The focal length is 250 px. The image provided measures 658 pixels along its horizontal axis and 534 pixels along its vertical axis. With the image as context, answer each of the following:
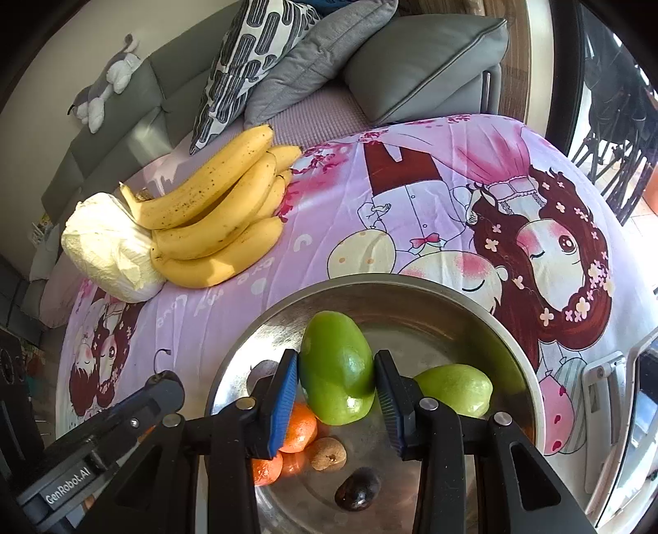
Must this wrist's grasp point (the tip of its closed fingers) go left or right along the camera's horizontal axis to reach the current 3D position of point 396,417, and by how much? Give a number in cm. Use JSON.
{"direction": "right", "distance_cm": 1.9}

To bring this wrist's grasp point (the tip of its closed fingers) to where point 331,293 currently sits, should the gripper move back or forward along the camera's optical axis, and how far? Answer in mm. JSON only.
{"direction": "forward", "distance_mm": 49}

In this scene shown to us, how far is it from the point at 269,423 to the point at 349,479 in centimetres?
10.5

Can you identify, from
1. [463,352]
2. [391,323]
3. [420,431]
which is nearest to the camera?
[420,431]

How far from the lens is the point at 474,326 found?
141 millimetres

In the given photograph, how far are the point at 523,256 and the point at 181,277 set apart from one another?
34.0cm

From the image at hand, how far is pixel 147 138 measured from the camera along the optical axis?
2.291 ft

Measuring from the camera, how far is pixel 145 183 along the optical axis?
0.67 metres

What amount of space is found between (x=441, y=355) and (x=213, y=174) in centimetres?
24.7

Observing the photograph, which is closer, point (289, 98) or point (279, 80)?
point (279, 80)

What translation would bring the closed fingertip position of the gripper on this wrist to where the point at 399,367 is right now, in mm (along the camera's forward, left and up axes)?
(39, -45, -18)

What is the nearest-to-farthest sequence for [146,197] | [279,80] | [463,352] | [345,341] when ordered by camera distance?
[345,341], [463,352], [146,197], [279,80]

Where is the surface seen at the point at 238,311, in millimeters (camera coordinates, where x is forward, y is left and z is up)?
(228, 91, -21)

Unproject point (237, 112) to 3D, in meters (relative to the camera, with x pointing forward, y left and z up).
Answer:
(0.419, 0.210, 0.386)

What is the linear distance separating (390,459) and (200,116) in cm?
65.0

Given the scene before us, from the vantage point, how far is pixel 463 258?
183mm

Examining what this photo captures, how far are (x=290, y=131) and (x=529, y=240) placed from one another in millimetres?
406

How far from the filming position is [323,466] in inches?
5.22

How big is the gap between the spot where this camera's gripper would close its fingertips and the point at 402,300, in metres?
0.07

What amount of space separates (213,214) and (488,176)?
0.29 meters

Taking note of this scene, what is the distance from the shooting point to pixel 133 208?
0.662 ft

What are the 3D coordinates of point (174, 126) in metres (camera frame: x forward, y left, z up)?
(0.712, 0.647, 0.665)

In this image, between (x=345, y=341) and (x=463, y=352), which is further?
(x=463, y=352)

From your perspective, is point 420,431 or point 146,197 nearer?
point 420,431

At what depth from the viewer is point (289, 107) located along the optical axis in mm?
422

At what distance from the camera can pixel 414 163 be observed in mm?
256

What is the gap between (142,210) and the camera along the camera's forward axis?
201 millimetres
